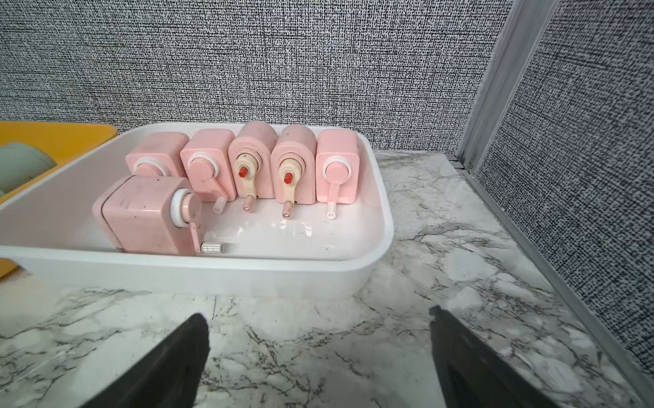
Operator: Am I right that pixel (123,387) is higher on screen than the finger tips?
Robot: no
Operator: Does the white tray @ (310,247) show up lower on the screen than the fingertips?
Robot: no
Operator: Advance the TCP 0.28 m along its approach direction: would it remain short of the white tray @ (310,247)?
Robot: no
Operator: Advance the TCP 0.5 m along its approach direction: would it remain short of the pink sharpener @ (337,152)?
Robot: no
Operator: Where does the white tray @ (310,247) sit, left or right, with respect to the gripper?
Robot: left
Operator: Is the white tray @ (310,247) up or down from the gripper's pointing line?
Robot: down
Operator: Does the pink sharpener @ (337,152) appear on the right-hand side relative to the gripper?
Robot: yes
